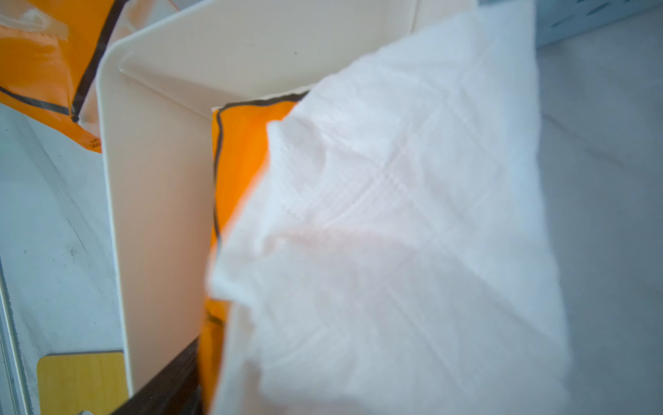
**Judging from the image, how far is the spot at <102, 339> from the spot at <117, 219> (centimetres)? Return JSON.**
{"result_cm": 20.1}

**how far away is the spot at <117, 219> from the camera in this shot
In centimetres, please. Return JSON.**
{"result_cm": 9.1}

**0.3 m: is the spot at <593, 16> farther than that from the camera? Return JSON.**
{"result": false}

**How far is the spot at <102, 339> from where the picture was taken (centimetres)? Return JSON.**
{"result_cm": 21.1}

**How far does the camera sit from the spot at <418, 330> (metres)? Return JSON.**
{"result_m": 0.071}

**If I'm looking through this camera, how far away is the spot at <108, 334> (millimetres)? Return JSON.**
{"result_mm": 209}

